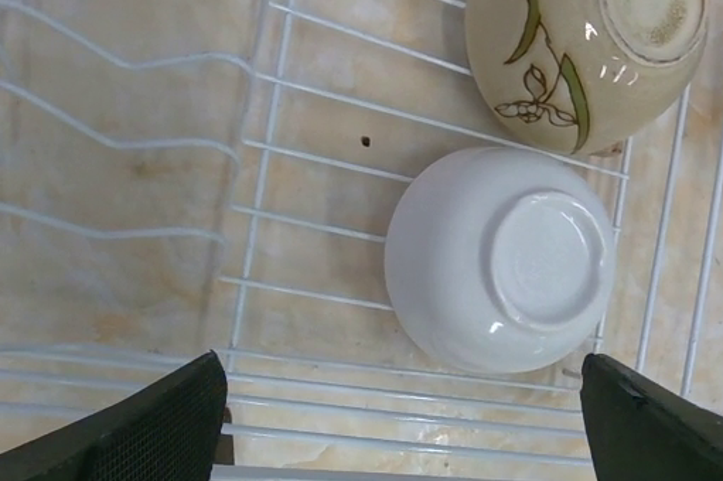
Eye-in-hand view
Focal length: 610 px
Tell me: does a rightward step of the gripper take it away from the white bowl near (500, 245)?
No.

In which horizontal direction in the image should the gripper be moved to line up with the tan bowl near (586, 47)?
Right.

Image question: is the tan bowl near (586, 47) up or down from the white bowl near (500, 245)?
Up.

